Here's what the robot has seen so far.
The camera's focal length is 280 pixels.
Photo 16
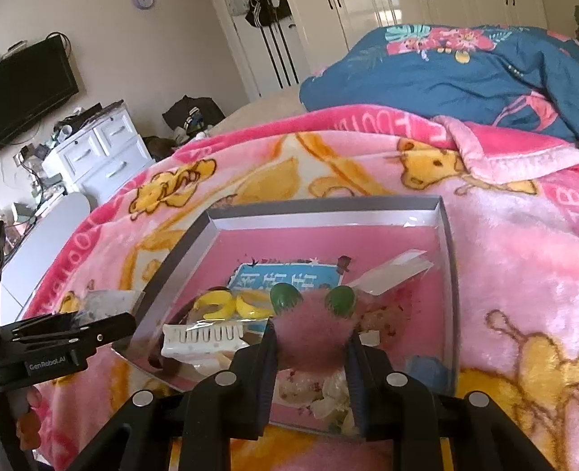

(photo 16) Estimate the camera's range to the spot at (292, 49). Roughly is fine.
around 266 cm
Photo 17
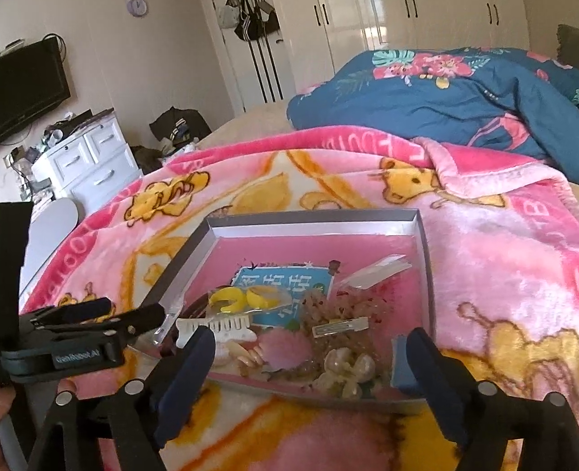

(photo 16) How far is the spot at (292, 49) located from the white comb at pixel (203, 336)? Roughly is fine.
around 332 cm
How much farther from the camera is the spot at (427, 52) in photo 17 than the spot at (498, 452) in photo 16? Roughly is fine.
45 cm
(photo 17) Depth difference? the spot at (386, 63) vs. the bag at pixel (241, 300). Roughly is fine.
around 27 cm
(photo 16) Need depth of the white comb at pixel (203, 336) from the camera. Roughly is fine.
around 21 cm
